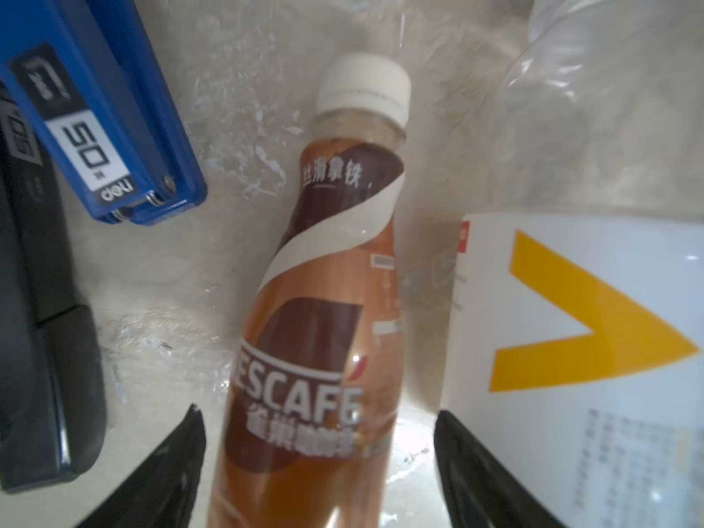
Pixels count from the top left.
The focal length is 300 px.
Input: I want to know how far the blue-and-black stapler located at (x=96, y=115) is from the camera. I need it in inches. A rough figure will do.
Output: roughly 3 inches
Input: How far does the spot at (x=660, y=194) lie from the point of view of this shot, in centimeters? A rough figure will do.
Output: roughly 15 centimeters
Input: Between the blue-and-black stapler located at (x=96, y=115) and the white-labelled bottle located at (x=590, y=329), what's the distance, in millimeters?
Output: roughly 140 millimeters
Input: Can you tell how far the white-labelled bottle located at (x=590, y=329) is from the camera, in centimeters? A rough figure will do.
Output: roughly 8 centimeters
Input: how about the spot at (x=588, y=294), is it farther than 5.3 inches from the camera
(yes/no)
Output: no
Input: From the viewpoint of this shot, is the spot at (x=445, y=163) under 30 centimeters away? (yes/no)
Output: yes
